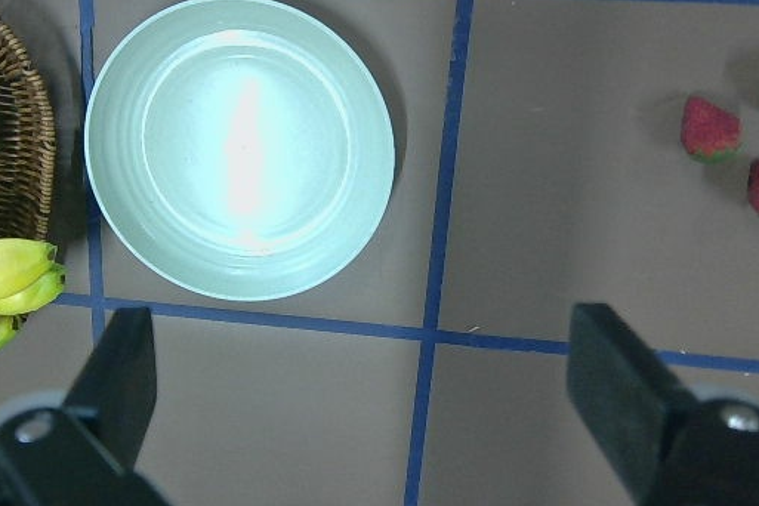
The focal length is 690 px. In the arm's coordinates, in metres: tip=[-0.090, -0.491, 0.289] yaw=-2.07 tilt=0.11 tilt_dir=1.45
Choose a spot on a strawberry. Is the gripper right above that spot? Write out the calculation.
Strawberry: pixel (710, 130)
Where the gripper would land: (384, 108)
Gap right in the picture: about 0.184 m
Gap up in the picture: about -0.012 m
Picture right, in the arm's axes = (cos(yaw), sin(yaw)) = (cos(-2.07), sin(-2.07)) = (-0.479, -0.878)
Picture up, in the arm's axes = (-sin(yaw), cos(yaw)) = (0.878, -0.479)
Move = gap right * picture right + gap up * picture up = 0.184 * (-0.479, -0.878) + (-0.012) * (0.878, -0.479) = (-0.099, -0.156) m
New position = tip + move = (-0.090, -0.491) + (-0.099, -0.156) = (-0.189, -0.647) m
Distance to move = sqrt((-0.099)^2 + (-0.156)^2) = 0.185 m
Lined up (within 0.02 m)? 0.185 >= 0.02, so no
